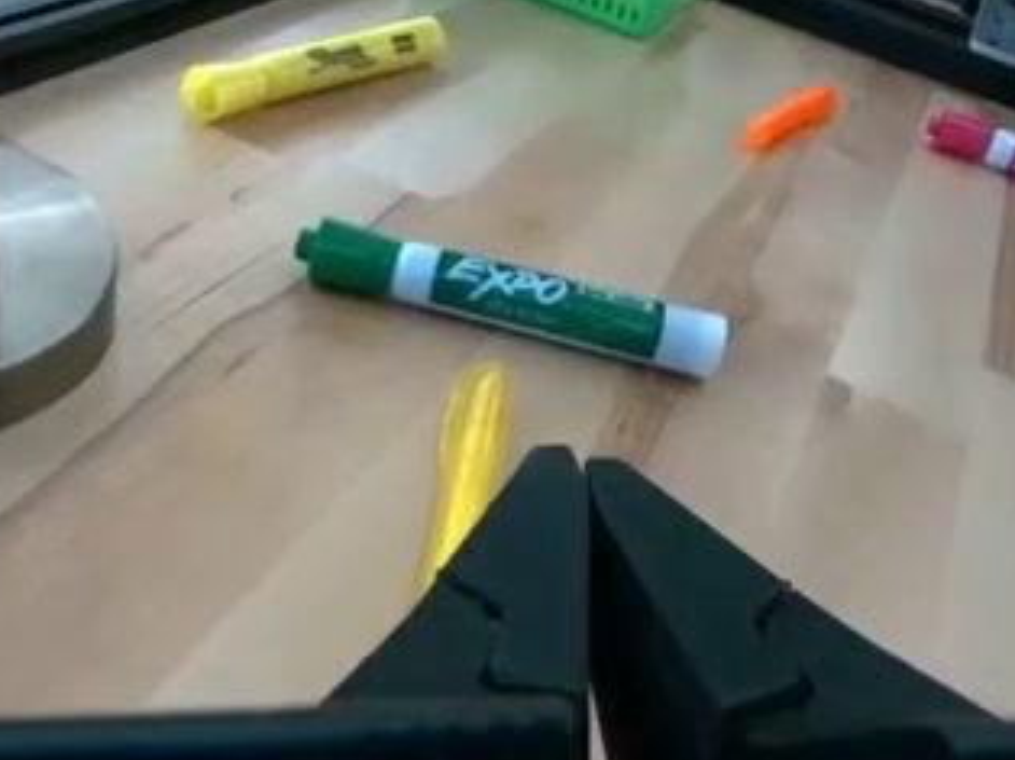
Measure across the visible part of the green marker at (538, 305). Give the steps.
True size ~ 12.0 cm
Edges: (297, 245), (726, 352)
Size in the image = sqrt((726 - 297)**2 + (352 - 245)**2) = 442 px
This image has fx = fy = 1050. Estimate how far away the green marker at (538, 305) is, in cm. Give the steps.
Distance from the camera = focal length * true size / size in the image = 1050 * 12.0 / 442 = 28.5 cm
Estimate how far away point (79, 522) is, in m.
0.209
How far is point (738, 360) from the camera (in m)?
0.306
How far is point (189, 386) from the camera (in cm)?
24.7
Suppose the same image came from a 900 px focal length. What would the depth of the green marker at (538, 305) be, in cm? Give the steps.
Distance from the camera = focal length * true size / size in the image = 900 * 12.0 / 442 = 24.4 cm
